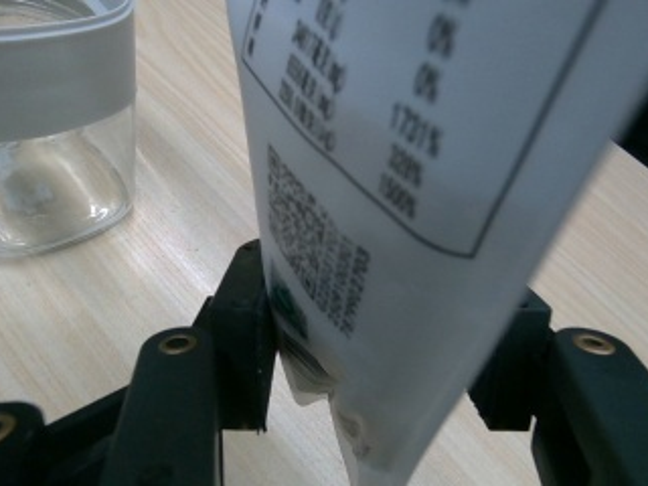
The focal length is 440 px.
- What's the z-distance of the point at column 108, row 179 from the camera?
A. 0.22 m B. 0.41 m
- A
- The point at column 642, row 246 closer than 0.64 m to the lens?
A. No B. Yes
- B
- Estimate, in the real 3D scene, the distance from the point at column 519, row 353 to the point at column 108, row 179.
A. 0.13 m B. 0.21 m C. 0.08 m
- B
